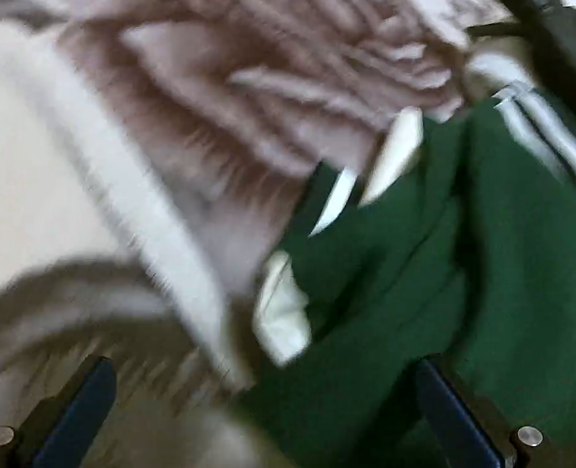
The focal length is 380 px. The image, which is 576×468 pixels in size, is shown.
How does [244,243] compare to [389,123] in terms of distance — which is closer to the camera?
[244,243]

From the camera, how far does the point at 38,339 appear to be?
0.152m

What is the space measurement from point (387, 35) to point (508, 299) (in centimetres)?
31.1

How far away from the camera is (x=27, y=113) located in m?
0.182

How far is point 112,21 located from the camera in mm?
228

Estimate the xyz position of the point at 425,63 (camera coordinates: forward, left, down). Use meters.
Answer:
(0.345, -0.146, -0.180)

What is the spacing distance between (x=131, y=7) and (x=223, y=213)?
193mm

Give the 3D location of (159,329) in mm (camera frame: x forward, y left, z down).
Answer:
(177, 65, 48)

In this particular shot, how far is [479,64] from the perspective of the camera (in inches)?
12.29

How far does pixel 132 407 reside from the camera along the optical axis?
160mm

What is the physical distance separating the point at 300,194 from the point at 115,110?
0.422 feet

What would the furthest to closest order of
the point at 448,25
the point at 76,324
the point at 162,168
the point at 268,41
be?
the point at 448,25, the point at 268,41, the point at 162,168, the point at 76,324

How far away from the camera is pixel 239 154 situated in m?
0.227

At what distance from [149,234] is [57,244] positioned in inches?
2.19

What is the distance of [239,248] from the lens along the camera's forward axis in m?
0.208

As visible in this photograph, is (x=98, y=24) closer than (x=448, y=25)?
Yes

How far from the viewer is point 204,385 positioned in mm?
176

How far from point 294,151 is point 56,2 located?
239 millimetres

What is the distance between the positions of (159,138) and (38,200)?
8.1 centimetres

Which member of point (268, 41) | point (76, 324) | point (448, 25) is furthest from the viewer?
point (448, 25)

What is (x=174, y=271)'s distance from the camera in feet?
0.561

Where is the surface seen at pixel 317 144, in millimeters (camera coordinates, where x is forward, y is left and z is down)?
(252, -21, -62)
